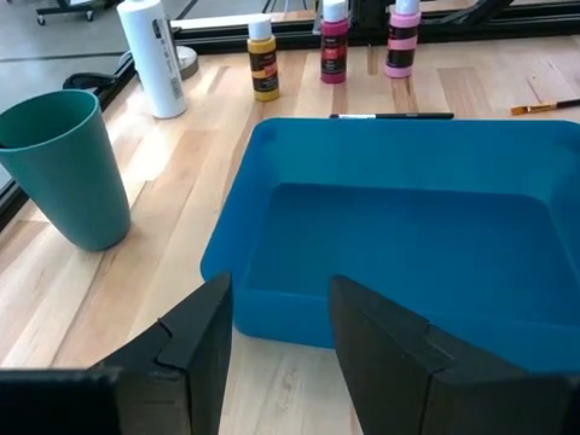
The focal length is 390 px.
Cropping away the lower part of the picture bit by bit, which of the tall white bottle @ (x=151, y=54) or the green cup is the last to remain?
the tall white bottle
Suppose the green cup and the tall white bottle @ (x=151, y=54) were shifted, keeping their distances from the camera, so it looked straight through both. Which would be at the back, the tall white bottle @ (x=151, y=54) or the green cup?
the tall white bottle
